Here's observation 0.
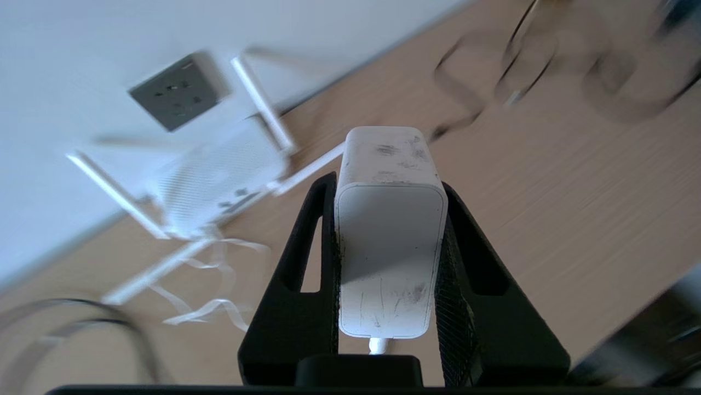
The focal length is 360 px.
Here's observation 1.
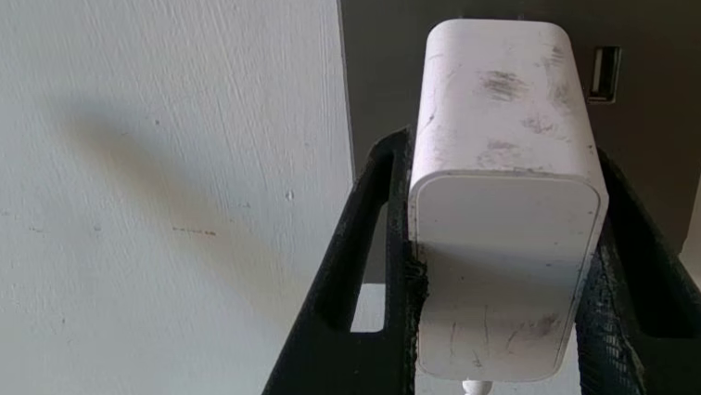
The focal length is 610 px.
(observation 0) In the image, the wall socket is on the left.
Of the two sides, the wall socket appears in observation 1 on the right.
